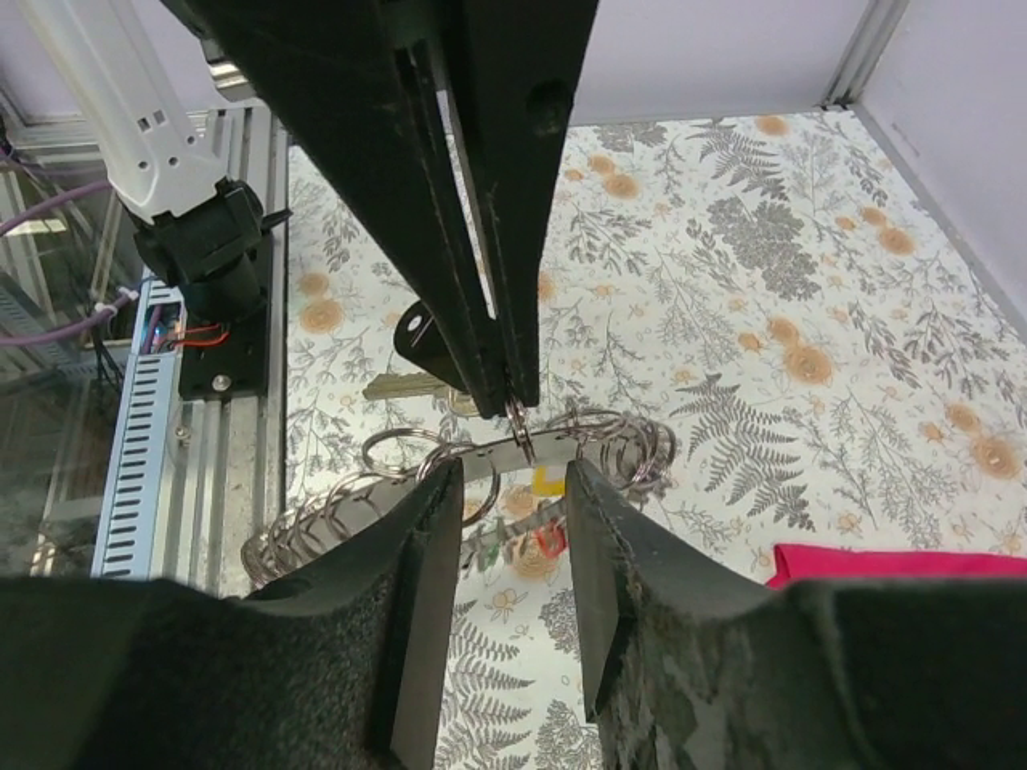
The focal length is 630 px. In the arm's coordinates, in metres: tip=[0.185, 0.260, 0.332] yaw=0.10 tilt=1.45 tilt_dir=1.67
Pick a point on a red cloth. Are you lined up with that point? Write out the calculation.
Red cloth: pixel (799, 562)
Going straight down, the gripper lands at: (495, 684)
Offset right in the image ≈ 0.223 m
Offset up in the image ≈ 0.083 m
Image right, in the arm's axes = (cos(yaw), sin(yaw)) = (cos(0.10), sin(0.10)) = (0.995, 0.100)
Image up, in the arm's axes = (-sin(yaw), cos(yaw)) = (-0.100, 0.995)
Move = offset right × image right + offset up × image up = 0.223 × (0.995, 0.100) + 0.083 × (-0.100, 0.995) = (0.214, 0.105) m
Goal = tip + move = (0.185, 0.260) + (0.214, 0.105) = (0.399, 0.365) m
Length of the move = √(0.214² + 0.105²) = 0.238 m
Lined up (within 0.02 m)? 0.238 ≥ 0.02, so no
